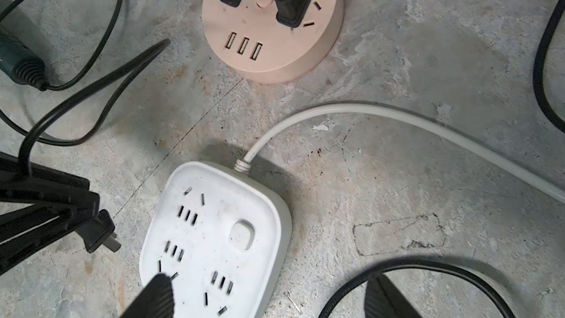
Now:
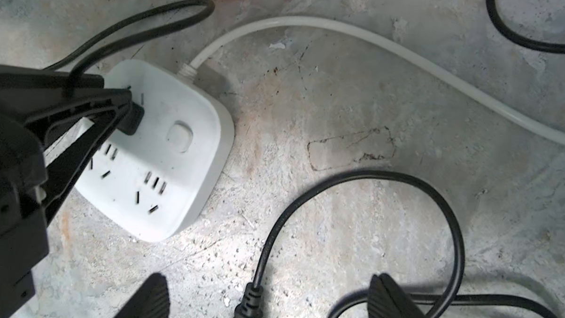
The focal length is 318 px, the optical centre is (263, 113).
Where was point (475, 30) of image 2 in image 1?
[525, 116]
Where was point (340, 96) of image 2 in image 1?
[385, 179]
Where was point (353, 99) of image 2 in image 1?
[399, 183]
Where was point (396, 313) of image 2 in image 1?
on the gripper
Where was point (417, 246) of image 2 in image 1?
out of view
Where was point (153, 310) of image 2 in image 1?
on the gripper
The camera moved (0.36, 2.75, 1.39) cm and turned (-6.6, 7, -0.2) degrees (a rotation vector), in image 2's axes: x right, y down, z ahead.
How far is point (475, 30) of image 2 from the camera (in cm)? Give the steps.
In image 1: (525, 116)
Lens distortion: small, but non-square pixels can throw off triangulation
Depth by eye ≈ 20.0 cm
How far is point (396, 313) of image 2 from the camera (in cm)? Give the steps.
In image 1: it moves with the camera, so can't triangulate
Depth by eye ≈ 8.1 cm
